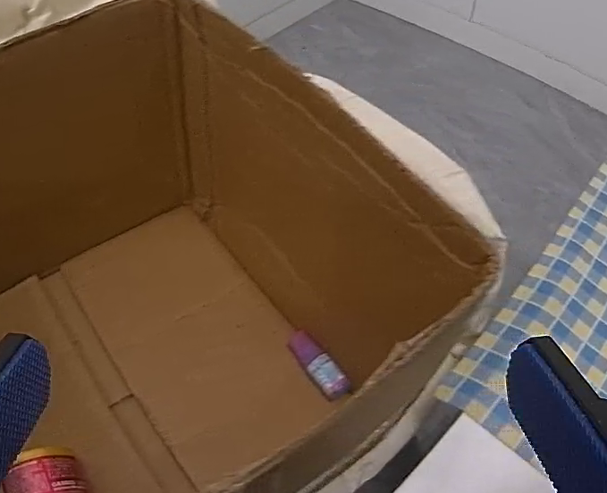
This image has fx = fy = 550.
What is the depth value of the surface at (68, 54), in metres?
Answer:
0.306 m
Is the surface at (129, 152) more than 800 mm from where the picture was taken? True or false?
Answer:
False
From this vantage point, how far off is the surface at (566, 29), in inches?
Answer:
46.6 in
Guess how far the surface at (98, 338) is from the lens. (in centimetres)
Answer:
39.9 cm
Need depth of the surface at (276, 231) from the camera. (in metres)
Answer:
0.390 m
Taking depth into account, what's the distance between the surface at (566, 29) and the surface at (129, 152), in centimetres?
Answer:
120.9 cm
